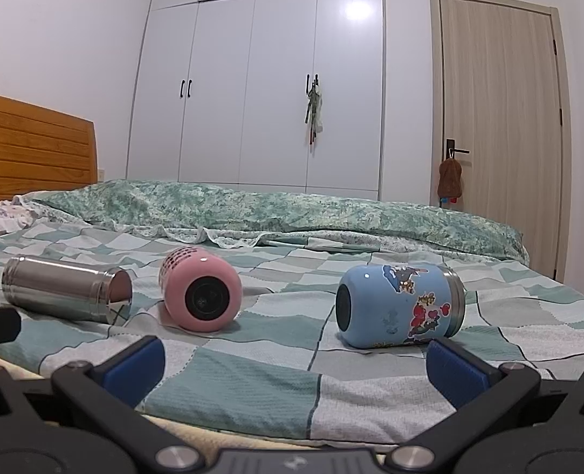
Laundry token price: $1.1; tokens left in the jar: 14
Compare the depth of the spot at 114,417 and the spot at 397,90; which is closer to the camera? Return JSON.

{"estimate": "spot at 114,417"}

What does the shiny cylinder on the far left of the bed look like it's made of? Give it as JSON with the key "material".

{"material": "metal"}

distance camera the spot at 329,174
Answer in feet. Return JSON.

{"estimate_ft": 7.5}

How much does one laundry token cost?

$1.1 per token

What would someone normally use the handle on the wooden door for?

It is used to open and close the door.

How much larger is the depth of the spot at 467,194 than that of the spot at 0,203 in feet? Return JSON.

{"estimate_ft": 3.0}

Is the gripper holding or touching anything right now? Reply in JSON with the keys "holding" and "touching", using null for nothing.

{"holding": null, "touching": null}

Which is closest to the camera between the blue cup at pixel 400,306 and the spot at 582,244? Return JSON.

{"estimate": "blue cup at pixel 400,306"}

